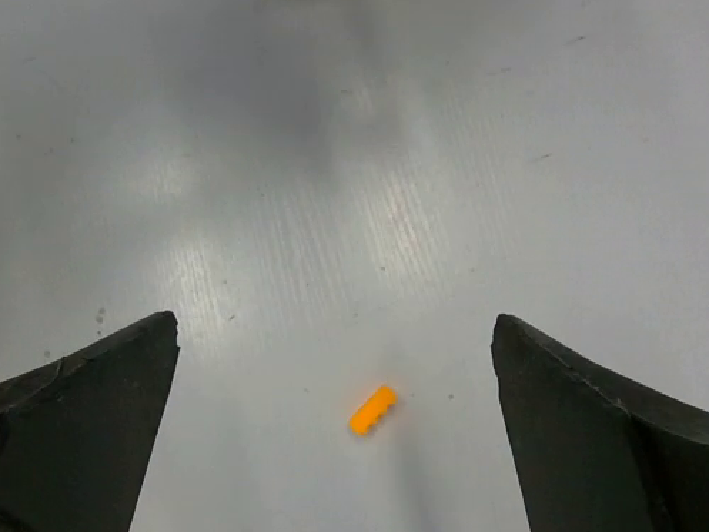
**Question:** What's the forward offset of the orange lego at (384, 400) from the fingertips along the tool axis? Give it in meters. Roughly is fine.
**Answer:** 0.07 m.

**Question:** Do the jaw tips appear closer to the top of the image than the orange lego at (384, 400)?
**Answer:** Yes.

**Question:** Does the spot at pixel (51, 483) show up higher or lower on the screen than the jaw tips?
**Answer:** Lower.

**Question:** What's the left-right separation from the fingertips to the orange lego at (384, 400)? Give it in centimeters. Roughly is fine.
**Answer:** 2 cm right.

